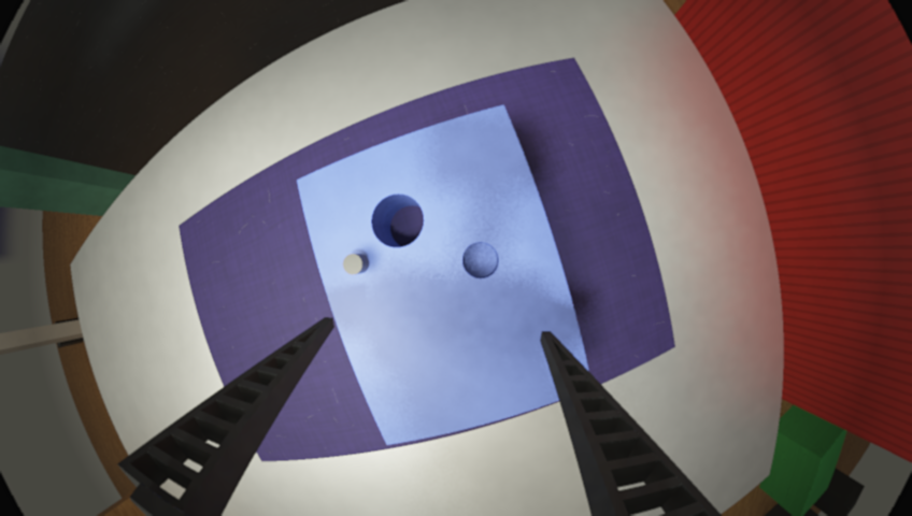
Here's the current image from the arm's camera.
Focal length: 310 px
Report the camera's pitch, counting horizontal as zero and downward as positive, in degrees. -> 87 deg.
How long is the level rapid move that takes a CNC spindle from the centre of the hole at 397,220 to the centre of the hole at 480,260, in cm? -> 6 cm.
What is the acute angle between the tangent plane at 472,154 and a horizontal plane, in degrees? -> 0 deg.
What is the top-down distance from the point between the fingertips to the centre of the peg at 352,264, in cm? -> 6 cm.
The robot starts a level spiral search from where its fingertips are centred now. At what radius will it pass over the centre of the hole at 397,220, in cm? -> 6 cm.
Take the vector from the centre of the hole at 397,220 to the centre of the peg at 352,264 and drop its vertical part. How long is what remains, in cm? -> 3 cm.
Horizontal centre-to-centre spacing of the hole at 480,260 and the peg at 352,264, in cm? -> 7 cm.
